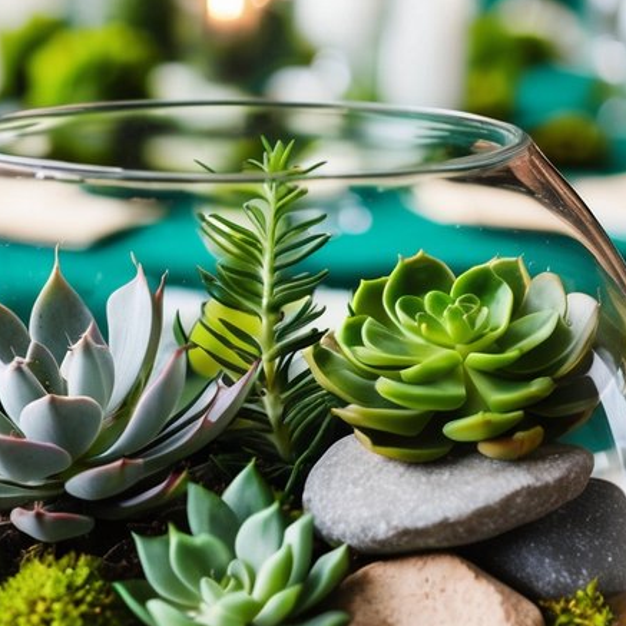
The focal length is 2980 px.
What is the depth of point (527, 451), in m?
0.829
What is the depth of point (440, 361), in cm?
82.3
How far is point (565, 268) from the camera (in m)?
0.869
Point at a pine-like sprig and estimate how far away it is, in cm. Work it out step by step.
Position in the image: (268, 311)
Opposite edges: (262, 143), (280, 484)
Apparent span = √((280 − 262)² + (484 − 143)²) = 341 px
True span ≈ 9.7 cm
Depth = focal length × true span ÷ apparent span = 2980 × 9.7 ÷ 341 = 84.8 cm
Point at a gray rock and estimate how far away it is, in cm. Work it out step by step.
Position in the image: (436, 496)
Opposite edges: (304, 506), (586, 482)
Apparent span = √((586 − 304)² + (506 − 482)²) = 283 px
True span ≈ 7.8 cm
Depth = focal length × true span ÷ apparent span = 2980 × 7.8 ÷ 283 = 82.1 cm
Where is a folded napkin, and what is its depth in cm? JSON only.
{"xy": [623, 206], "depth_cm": 173.6}
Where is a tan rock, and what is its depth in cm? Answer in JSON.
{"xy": [437, 619], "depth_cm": 80.7}
